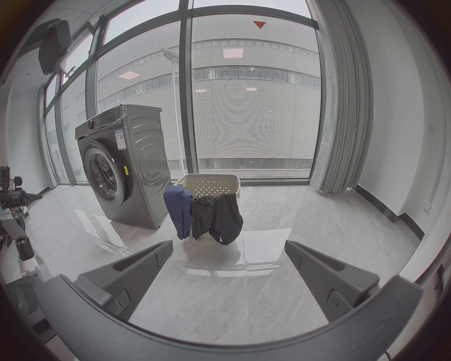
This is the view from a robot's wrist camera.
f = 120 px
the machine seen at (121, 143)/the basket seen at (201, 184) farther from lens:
basket
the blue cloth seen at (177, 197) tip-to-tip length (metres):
0.253
